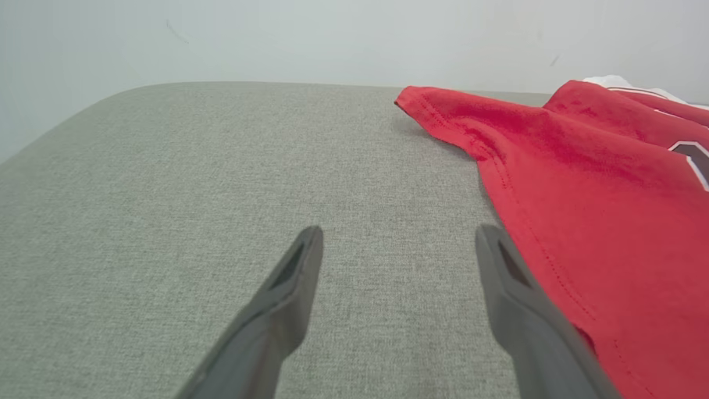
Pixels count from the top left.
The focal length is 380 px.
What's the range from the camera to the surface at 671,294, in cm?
Roughly 17.9 cm from the viewpoint.
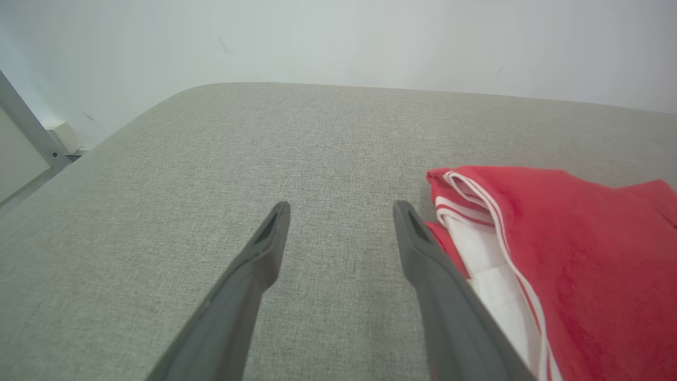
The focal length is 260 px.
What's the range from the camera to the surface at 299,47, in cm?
Roughly 54.1 cm from the viewpoint.
